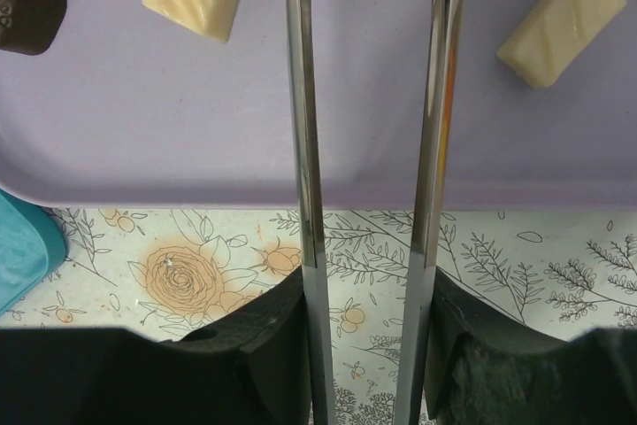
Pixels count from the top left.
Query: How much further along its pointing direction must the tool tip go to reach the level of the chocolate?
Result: 5.9cm
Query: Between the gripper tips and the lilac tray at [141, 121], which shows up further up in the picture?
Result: the lilac tray at [141, 121]
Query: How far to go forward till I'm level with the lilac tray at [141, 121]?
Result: 5.0cm
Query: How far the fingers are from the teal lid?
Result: 17.0cm
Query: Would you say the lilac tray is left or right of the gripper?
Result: left
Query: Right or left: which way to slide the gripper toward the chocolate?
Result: left
